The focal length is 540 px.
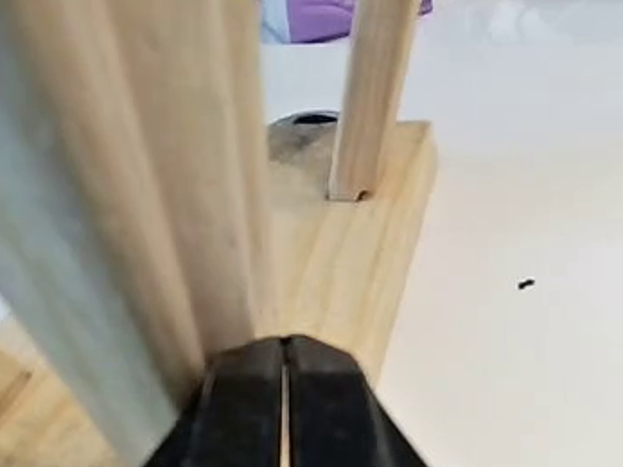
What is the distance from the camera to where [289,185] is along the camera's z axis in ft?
0.832

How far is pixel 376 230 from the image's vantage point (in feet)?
0.712

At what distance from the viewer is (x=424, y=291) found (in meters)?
0.205

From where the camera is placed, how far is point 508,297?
0.197 meters

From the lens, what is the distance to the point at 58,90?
6.2 centimetres

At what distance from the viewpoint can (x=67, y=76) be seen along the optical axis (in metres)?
0.062

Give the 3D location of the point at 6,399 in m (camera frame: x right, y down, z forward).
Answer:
(-0.099, 0.053, 0.164)

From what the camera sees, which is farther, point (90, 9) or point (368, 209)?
point (368, 209)

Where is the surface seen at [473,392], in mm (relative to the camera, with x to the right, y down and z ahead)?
(48, 47, 161)

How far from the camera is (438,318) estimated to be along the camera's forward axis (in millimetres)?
192

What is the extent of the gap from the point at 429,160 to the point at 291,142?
6.9 cm

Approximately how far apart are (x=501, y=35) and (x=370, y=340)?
0.308 meters

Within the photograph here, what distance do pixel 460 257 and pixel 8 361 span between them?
168 millimetres

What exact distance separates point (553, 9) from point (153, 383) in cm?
44.2

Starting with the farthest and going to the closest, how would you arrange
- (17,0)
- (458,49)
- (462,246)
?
(458,49) > (462,246) > (17,0)

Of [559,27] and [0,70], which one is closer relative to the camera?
[0,70]

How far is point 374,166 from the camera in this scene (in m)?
0.224
